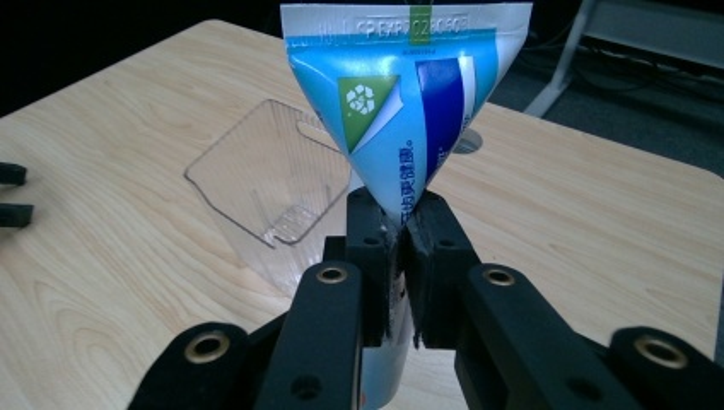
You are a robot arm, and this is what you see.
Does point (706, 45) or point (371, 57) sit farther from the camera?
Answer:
point (706, 45)
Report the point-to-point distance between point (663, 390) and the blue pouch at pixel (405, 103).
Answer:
6.3 cm
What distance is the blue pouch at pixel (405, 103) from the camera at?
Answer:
7.8 cm
